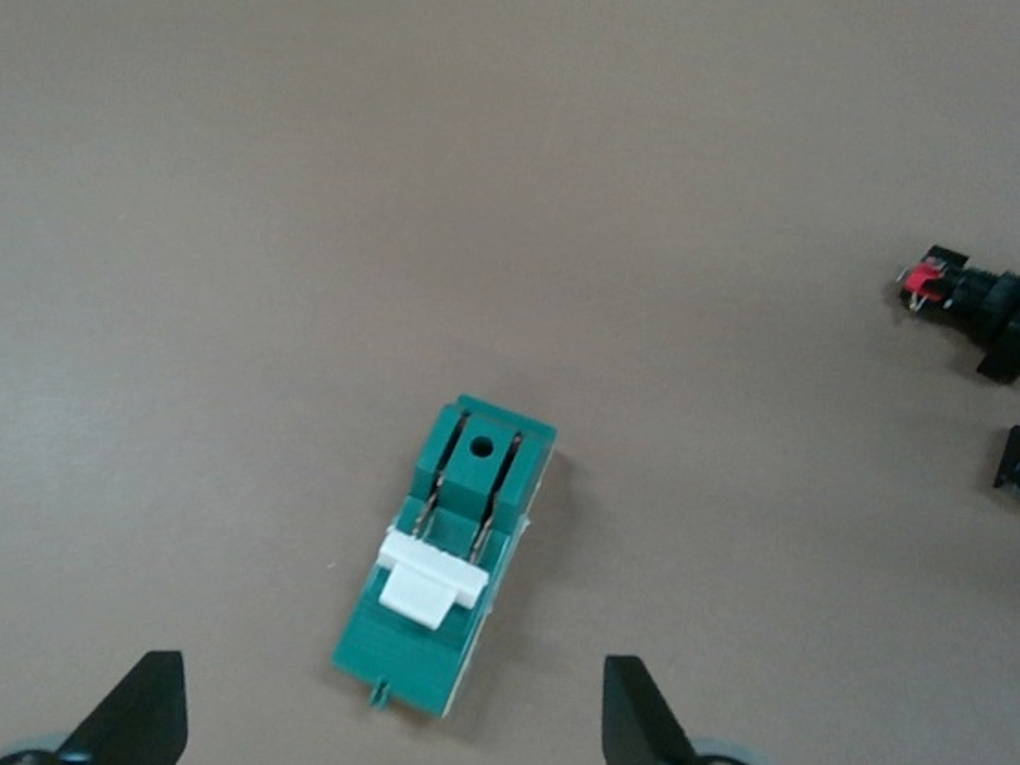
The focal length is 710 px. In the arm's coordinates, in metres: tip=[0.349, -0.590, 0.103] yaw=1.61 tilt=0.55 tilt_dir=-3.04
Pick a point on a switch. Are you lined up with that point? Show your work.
Switch: pixel (452, 565)
Spot straight below the gripper: (425, 727)
Gap right in the image ~ 0.013 m
Gap up in the image ~ 0.050 m
Image right, in the arm's axes = (cos(yaw), sin(yaw)) = (cos(1.61), sin(1.61)) = (-0.039, 0.999)
Image up, in the arm's axes = (-sin(yaw), cos(yaw)) = (-0.999, -0.039)
Move = gap right * image right + gap up * image up = 0.013 * (-0.039, 0.999) + 0.050 * (-0.999, -0.039) = (-0.050, 0.011) m
Goal = tip + move = (0.349, -0.590) + (-0.050, 0.011) = (0.299, -0.579) m
Length of the move = sqrt((-0.050)**2 + 0.011**2) = 0.051 m
Lined up (within 0.02 m)? 0.051 >= 0.02, so no
